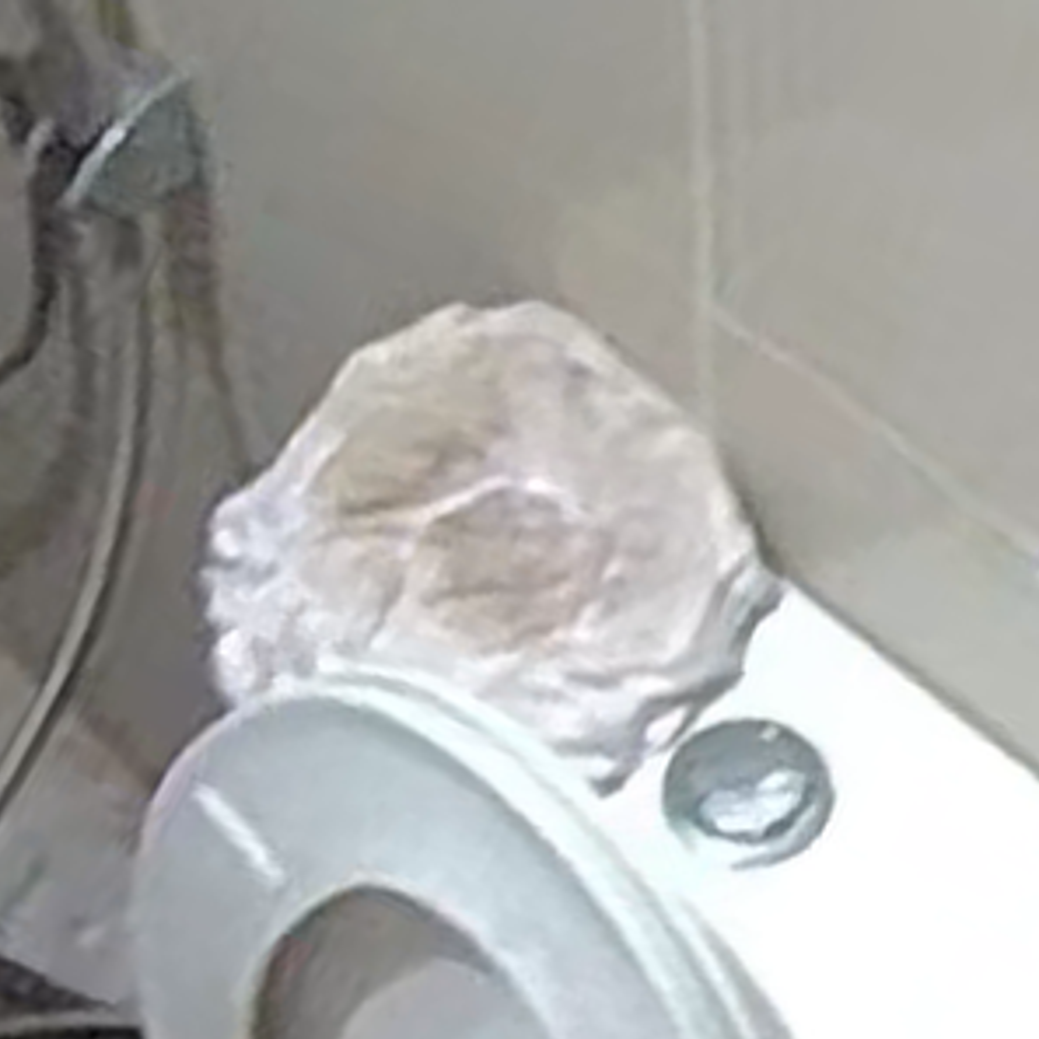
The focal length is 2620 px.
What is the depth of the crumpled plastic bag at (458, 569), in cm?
87.5
